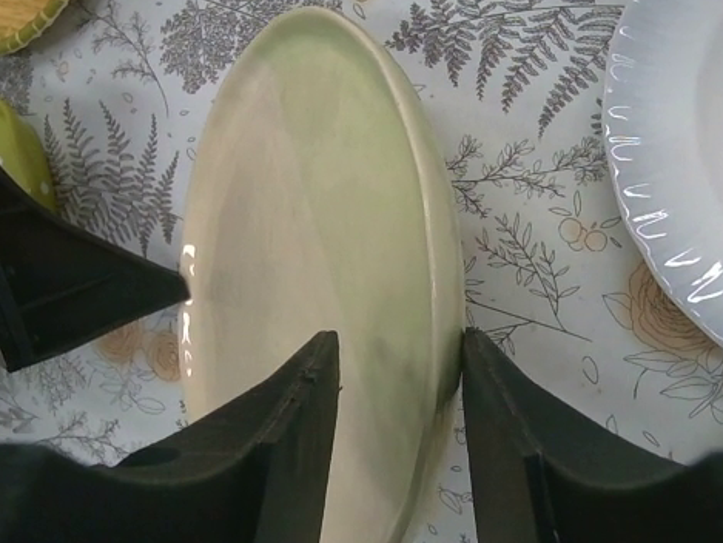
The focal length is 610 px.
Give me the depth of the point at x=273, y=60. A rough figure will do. 23 cm, roughly.
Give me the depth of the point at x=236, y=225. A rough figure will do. 28 cm, roughly.
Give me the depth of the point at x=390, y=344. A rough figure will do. 19 cm, roughly.
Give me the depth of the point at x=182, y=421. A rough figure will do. 32 cm, roughly.
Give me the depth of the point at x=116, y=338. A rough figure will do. 35 cm, roughly.
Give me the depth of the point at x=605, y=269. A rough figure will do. 22 cm, roughly.
